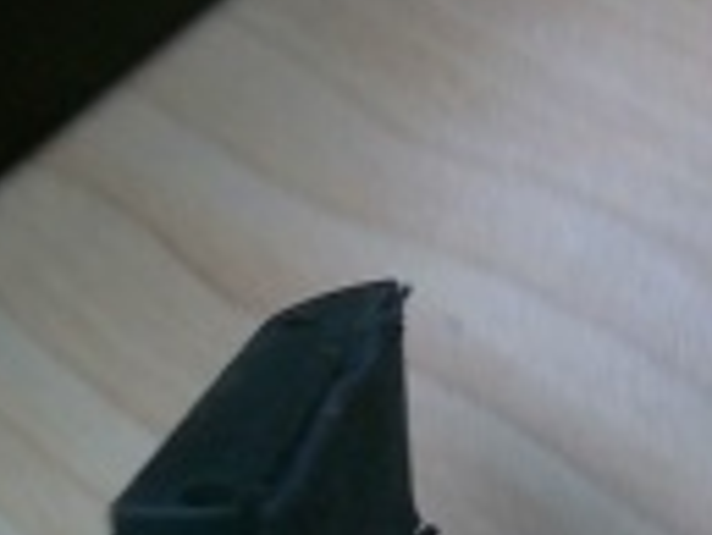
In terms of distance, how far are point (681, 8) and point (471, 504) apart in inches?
2.65

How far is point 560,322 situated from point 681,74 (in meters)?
0.04

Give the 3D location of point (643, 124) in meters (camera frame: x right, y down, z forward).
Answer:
(0.033, -0.017, 0.135)

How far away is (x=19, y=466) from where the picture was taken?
13.1 centimetres

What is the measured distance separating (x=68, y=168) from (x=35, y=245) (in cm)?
1.1

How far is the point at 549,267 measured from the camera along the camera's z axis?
0.419 ft

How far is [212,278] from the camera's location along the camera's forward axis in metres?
0.14

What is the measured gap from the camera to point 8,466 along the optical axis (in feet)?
0.43

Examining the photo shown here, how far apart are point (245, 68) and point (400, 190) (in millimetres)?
28

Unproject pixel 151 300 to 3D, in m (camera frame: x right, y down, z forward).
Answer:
(-0.021, 0.004, 0.138)

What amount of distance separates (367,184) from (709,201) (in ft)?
0.13

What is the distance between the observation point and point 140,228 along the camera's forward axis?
14.3cm

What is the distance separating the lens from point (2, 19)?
0.451 feet

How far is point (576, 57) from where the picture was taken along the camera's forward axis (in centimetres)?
14.2

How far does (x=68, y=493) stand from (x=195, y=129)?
0.04 meters

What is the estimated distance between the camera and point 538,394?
0.12 meters

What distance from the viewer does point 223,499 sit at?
0.223 ft

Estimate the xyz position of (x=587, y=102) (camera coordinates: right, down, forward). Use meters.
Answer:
(0.027, -0.019, 0.139)
